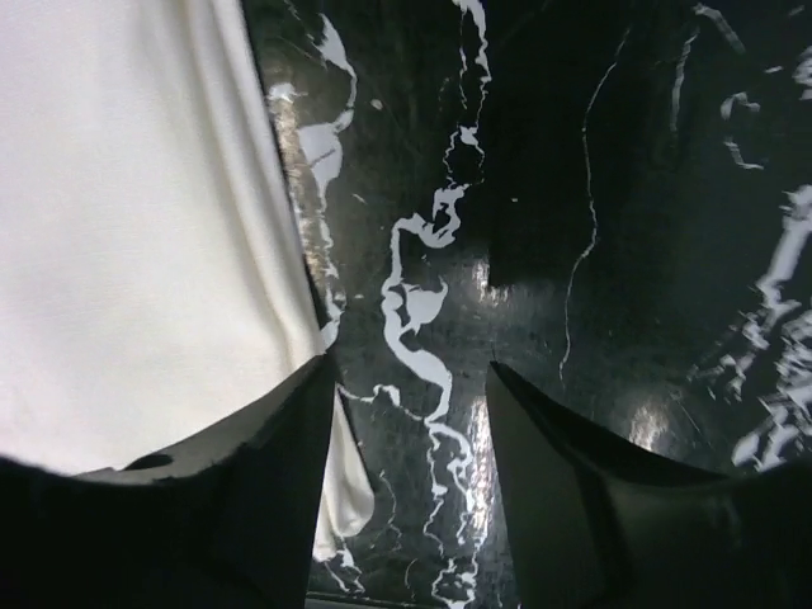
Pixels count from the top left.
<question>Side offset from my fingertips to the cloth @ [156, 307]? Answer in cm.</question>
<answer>left 9.2cm</answer>
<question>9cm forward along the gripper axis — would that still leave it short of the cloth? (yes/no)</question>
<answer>no</answer>
